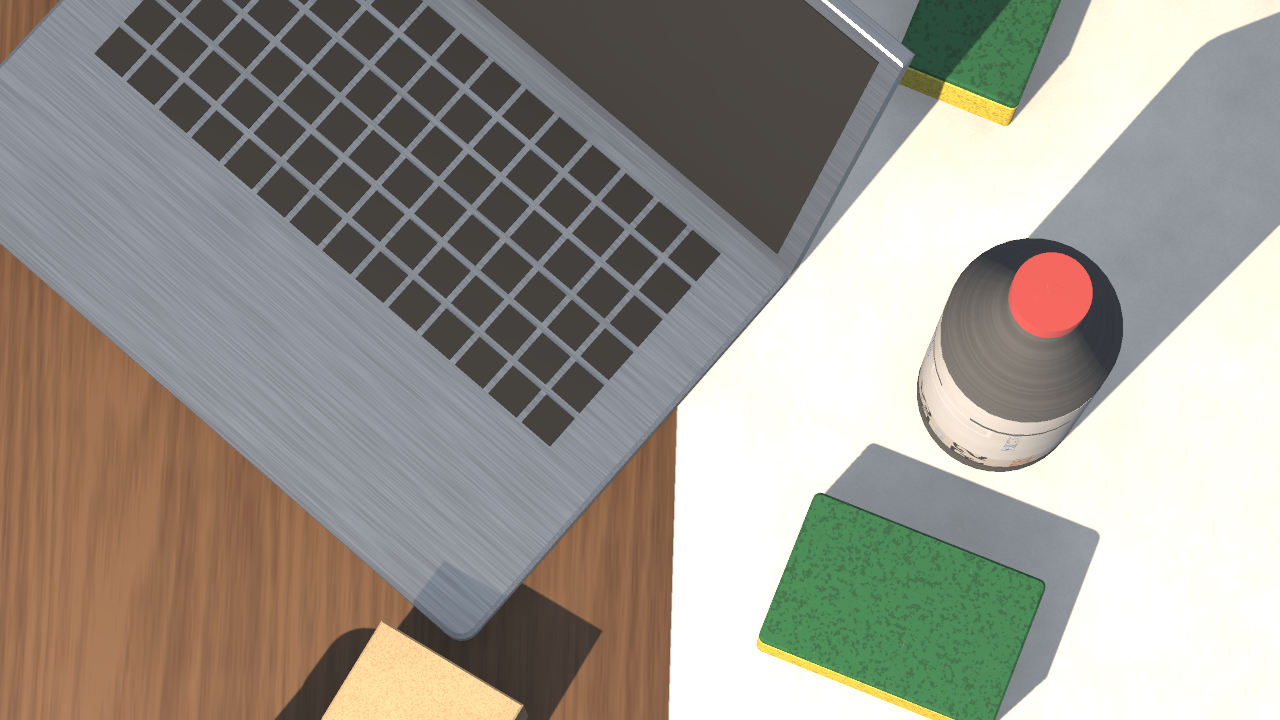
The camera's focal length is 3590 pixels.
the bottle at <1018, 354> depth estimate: 1.36 metres
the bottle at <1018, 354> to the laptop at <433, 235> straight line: 0.30 metres
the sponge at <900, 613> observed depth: 1.49 metres
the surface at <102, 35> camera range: 1.56 metres
